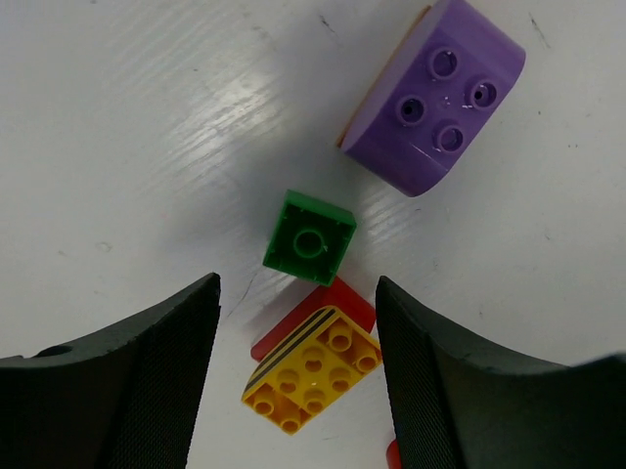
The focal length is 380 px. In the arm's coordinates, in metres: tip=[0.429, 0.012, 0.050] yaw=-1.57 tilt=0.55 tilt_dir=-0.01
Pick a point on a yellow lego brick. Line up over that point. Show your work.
Yellow lego brick: pixel (313, 372)
Going straight down, the gripper lands at: (298, 263)
Gap right in the image ≈ 0.007 m
Gap up in the image ≈ -0.042 m
Image right, in the arm's axes = (cos(yaw), sin(yaw)) = (cos(-1.57), sin(-1.57)) = (0.001, -1.000)
Image up, in the arm's axes = (-sin(yaw), cos(yaw)) = (1.000, 0.001)
Move = gap right · image right + gap up · image up = 0.007 · (0.001, -1.000) + (-0.042) · (1.000, 0.001) = (-0.042, -0.007) m
New position = tip + move = (0.429, 0.012) + (-0.042, -0.007) = (0.387, 0.005) m
Length of the move = √((-0.042)² + (-0.007)²) = 0.043 m
Lined up before the move (within 0.02 m)? 0.043 ≥ 0.02, so no
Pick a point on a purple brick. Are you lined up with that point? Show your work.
Purple brick: pixel (432, 98)
Going straight down, the gripper lands at: (298, 263)
Gap right in the image ≈ 0.044 m
Gap up in the image ≈ 0.068 m
Image right, in the arm's axes = (cos(yaw), sin(yaw)) = (cos(-1.57), sin(-1.57)) = (0.001, -1.000)
Image up, in the arm's axes = (-sin(yaw), cos(yaw)) = (1.000, 0.001)
Move = gap right · image right + gap up · image up = 0.044 · (0.001, -1.000) + 0.068 · (1.000, 0.001) = (0.068, -0.044) m
New position = tip + move = (0.429, 0.012) + (0.068, -0.044) = (0.497, -0.032) m
Length of the move = √(0.068² + (-0.044)²) = 0.081 m
Lined up (within 0.02 m)? 0.081 ≥ 0.02, so no
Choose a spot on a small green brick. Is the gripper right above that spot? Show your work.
Small green brick: pixel (309, 234)
Going straight down, the gripper lands at: (298, 263)
Gap right in the image ≈ 0.005 m
Gap up in the image ≈ 0.012 m
Image right, in the arm's axes = (cos(yaw), sin(yaw)) = (cos(-1.57), sin(-1.57)) = (0.001, -1.000)
Image up, in the arm's axes = (-sin(yaw), cos(yaw)) = (1.000, 0.001)
Move = gap right · image right + gap up · image up = 0.005 · (0.001, -1.000) + 0.012 · (1.000, 0.001) = (0.012, -0.005) m
New position = tip + move = (0.429, 0.012) + (0.012, -0.005) = (0.441, 0.007) m
Length of the move = √(0.012² + (-0.005)²) = 0.013 m
Lined up (within 0.02 m)? 0.013 < 0.02, so yes
